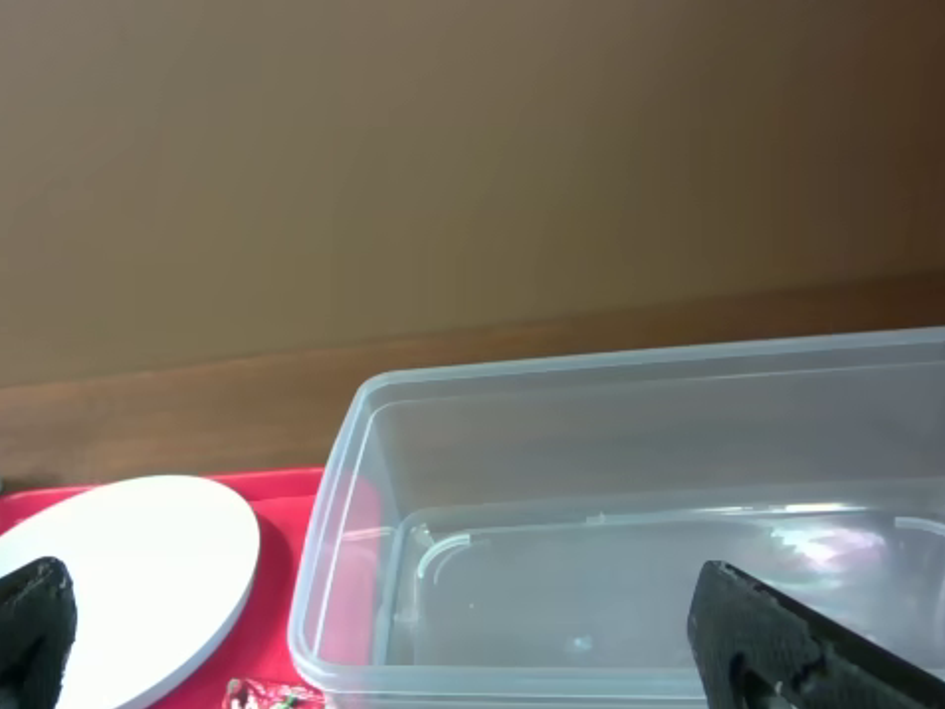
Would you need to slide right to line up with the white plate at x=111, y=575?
no
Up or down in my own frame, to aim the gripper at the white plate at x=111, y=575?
down
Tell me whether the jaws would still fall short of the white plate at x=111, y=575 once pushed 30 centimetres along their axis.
no
